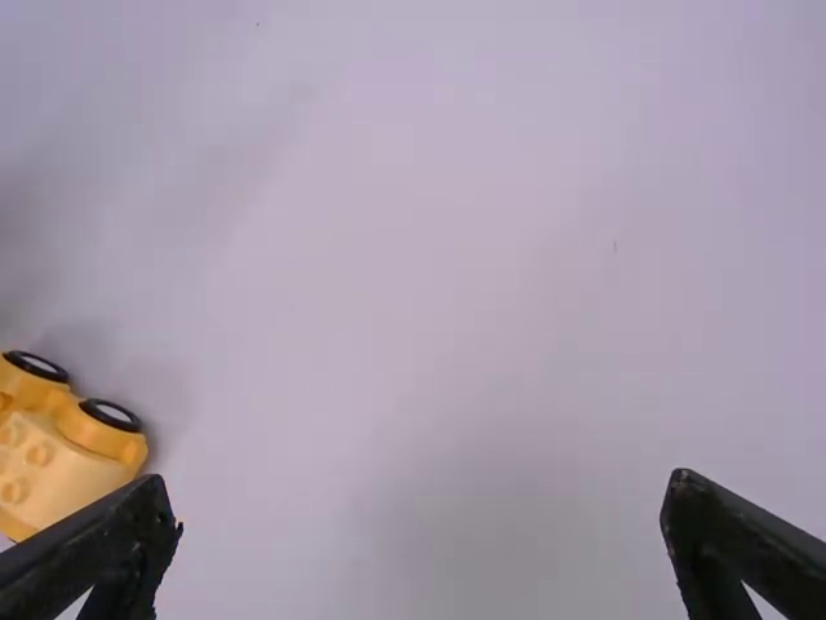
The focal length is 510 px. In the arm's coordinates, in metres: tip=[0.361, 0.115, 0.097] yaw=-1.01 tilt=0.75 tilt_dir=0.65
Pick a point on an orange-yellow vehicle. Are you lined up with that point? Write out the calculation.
Orange-yellow vehicle: at (70, 448)
Going straight down, the gripper lands at: (445, 483)
Offset right in the image ≈ -0.152 m
Offset up in the image ≈ 0.014 m
Image right, in the arm's axes = (cos(yaw), sin(yaw)) = (cos(-1.01), sin(-1.01)) = (0.532, -0.847)
Image up, in the arm's axes = (-sin(yaw), cos(yaw)) = (0.847, 0.532)
Move = offset right × image right + offset up × image up = -0.152 × (0.532, -0.847) + 0.014 × (0.847, 0.532) = (-0.069, 0.136) m
Goal = tip + move = (0.361, 0.115) + (-0.069, 0.136) = (0.292, 0.251) m
Length of the move = √((-0.069)² + 0.136²) = 0.153 m
Lined up (within 0.02 m)? 0.153 ≥ 0.02, so no
